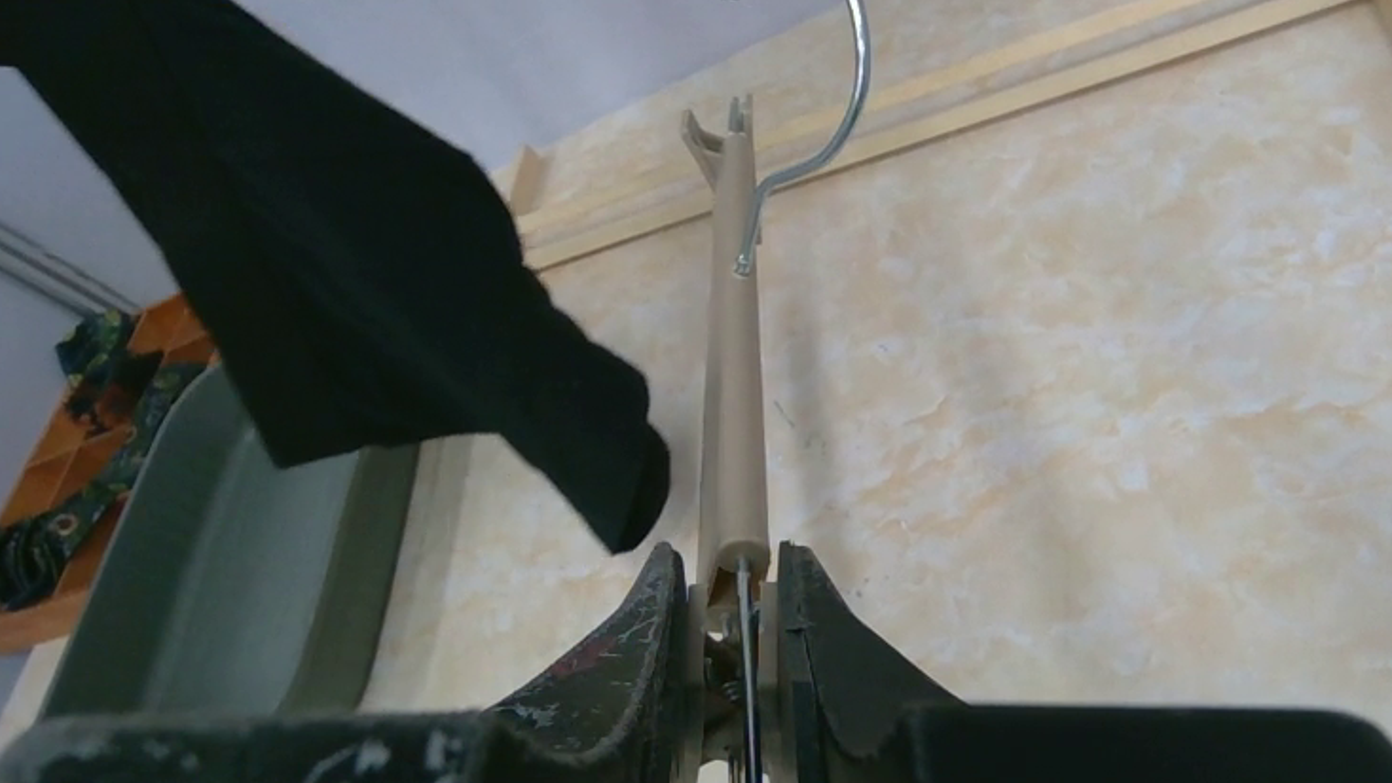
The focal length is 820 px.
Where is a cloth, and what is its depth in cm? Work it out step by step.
Pixel: (329, 226)
Edges: (213, 335), (452, 148)
Size in the image = sqrt((452 - 213)^2 + (335 - 148)^2) = 303 px
True size: about 11.1 cm
Depth = focal length * true size / size in the image = 820 * 11.1 / 303 = 30.0 cm
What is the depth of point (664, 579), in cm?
12.0
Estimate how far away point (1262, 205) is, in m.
0.39
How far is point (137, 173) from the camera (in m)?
0.26
